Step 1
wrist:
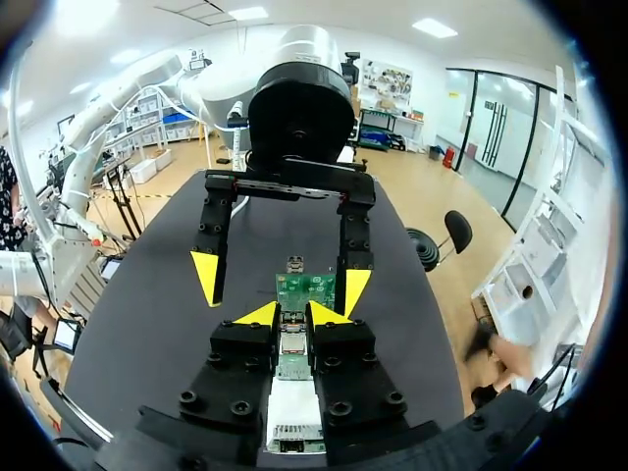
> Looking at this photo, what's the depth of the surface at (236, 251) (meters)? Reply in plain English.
The depth is 0.41 meters.
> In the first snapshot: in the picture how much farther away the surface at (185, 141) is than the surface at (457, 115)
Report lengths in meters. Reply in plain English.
I'd say 0.91 meters.
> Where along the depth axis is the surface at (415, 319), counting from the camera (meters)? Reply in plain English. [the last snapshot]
Roughly 0.29 meters.
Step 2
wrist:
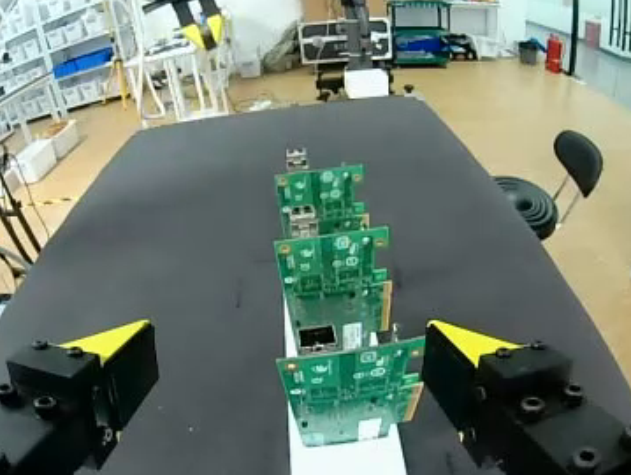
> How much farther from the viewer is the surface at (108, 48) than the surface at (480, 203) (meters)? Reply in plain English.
3.09 meters farther.
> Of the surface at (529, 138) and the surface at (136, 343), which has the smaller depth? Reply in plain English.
The surface at (136, 343), by the look of it.
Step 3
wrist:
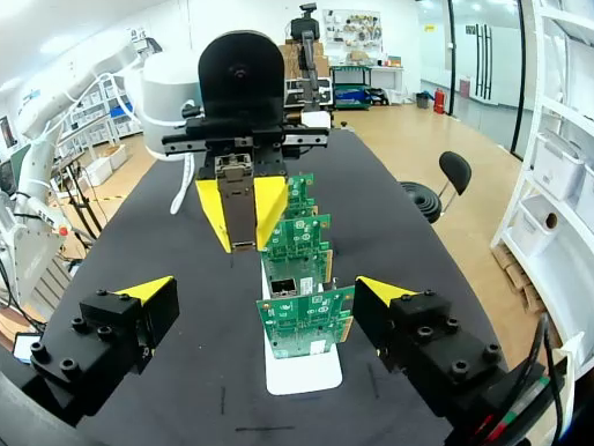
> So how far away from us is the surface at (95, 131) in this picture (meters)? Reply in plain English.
3.44 meters.
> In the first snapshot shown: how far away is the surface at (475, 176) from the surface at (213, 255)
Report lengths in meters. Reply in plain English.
Around 4.49 meters.
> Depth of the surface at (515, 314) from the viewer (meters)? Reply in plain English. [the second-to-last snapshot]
Close to 0.32 meters.
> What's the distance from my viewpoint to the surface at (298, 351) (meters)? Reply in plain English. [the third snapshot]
About 0.21 meters.
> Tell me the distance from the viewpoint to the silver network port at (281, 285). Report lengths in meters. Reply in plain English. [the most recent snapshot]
It's roughly 0.15 meters from the lens.
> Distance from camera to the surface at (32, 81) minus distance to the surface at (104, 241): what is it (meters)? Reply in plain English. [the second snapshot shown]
The gap is 2.12 meters.
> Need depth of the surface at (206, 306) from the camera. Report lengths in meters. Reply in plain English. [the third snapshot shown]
About 0.31 meters from the camera.
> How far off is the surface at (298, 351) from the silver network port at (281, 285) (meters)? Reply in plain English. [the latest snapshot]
Looks like 0.11 meters.
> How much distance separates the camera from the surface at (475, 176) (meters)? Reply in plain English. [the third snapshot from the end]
It's 2.84 meters away.
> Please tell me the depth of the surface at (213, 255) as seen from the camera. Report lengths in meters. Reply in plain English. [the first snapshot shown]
0.13 meters, roughly.
